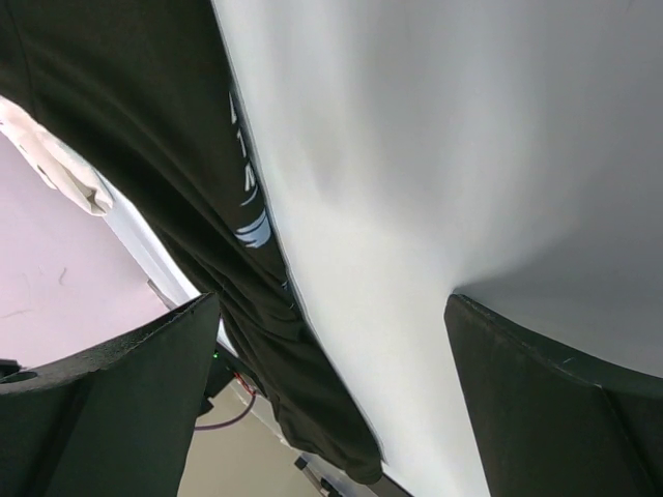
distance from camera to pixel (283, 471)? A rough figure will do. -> about 117 cm
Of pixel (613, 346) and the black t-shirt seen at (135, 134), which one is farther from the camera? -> the black t-shirt seen at (135, 134)
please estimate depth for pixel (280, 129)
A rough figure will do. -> about 16 cm
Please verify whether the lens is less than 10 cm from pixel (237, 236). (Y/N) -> N
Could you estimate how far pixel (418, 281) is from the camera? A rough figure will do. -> about 16 cm
